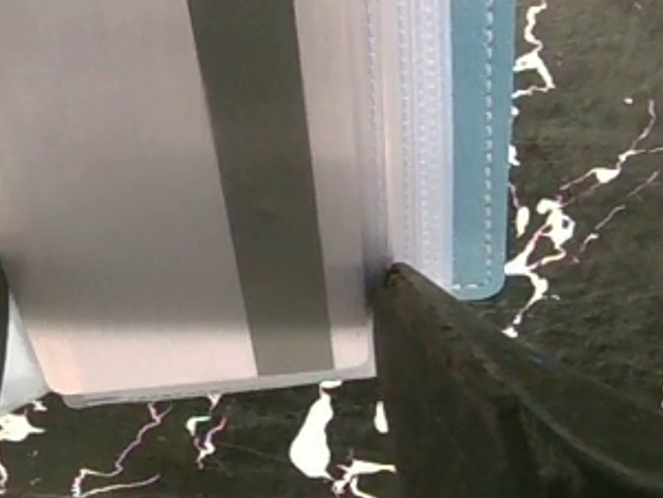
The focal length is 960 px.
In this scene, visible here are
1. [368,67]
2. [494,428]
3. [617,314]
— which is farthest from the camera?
[617,314]

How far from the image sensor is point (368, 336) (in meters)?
0.154

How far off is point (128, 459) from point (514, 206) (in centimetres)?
9.8

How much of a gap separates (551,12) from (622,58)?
15mm

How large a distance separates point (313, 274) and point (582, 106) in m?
0.055

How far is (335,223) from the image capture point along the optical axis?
137mm

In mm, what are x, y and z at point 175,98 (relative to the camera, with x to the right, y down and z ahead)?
(-20, -19, 121)

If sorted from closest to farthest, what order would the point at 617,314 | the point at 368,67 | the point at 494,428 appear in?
the point at 494,428 < the point at 368,67 < the point at 617,314

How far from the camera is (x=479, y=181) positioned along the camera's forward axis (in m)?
0.162

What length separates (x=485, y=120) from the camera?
15.3cm

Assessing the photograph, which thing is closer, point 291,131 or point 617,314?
point 291,131

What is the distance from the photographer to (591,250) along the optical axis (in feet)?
0.602

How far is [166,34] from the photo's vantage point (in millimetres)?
114

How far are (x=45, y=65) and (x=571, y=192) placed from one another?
0.098 m

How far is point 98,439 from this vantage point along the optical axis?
0.656 ft

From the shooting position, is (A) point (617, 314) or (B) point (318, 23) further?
(A) point (617, 314)

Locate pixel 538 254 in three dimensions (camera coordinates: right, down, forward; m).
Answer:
(0.037, 0.001, 0.182)

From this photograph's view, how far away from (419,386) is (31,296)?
60mm

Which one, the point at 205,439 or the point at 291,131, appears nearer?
the point at 291,131

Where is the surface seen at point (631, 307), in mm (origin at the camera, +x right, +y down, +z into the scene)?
(57, 11, 195)

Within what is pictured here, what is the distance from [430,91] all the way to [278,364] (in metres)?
0.050

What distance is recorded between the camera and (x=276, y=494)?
219 millimetres

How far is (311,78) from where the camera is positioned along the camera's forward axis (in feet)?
0.396
